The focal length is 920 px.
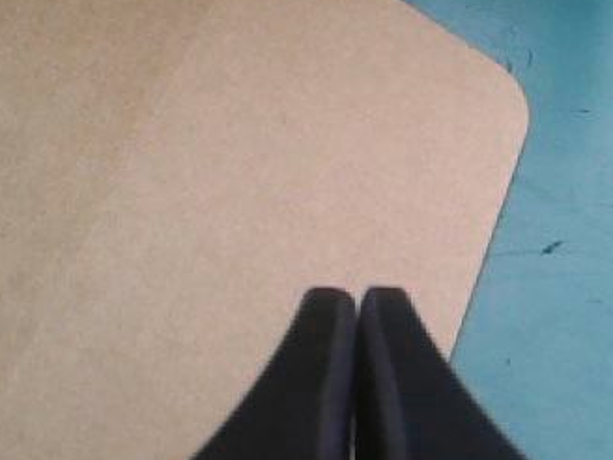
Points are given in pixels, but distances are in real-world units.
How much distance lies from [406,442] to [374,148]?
0.174m

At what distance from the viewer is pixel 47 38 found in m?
0.272

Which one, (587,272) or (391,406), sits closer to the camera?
(391,406)

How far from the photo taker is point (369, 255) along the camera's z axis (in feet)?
0.801

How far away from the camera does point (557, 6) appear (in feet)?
0.871

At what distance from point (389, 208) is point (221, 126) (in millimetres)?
53

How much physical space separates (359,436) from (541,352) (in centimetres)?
14.0

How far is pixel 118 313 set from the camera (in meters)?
0.244

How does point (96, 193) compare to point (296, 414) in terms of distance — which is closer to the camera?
point (296, 414)

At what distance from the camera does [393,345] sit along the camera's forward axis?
0.103 metres

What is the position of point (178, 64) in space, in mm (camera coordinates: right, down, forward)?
(-37, -48, 266)

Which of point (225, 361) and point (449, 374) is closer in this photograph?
point (449, 374)

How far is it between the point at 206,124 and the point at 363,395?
6.64 inches

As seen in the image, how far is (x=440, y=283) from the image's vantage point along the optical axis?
0.241 metres

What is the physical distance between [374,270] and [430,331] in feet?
0.069

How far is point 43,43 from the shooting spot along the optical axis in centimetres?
27.1

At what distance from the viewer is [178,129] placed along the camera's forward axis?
0.850ft

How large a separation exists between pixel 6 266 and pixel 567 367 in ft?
0.480

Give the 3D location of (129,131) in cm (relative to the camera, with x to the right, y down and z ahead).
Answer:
(-5.0, -2.8, 26.0)

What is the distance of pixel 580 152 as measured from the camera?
25.1 cm

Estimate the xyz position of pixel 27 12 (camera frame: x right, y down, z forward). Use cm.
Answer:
(-8.4, -6.5, 27.5)
